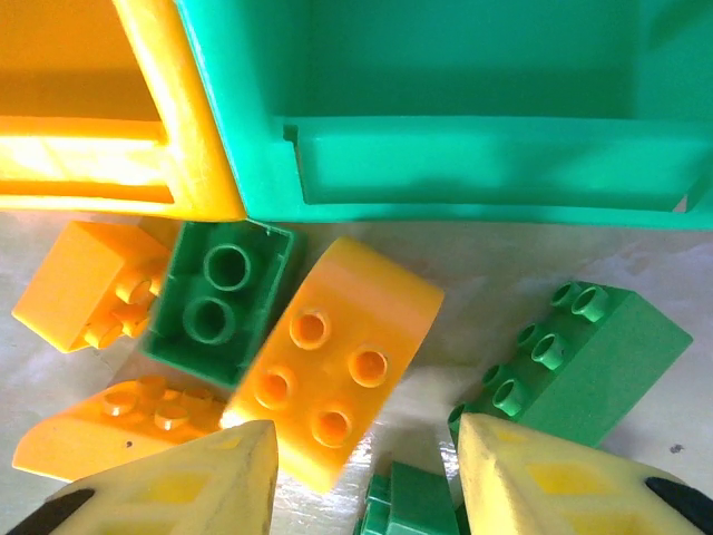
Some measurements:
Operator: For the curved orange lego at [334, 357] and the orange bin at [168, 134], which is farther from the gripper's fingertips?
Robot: The orange bin
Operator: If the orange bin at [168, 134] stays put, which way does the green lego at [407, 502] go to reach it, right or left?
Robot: Left
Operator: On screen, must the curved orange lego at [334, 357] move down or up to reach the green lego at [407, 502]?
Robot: Down
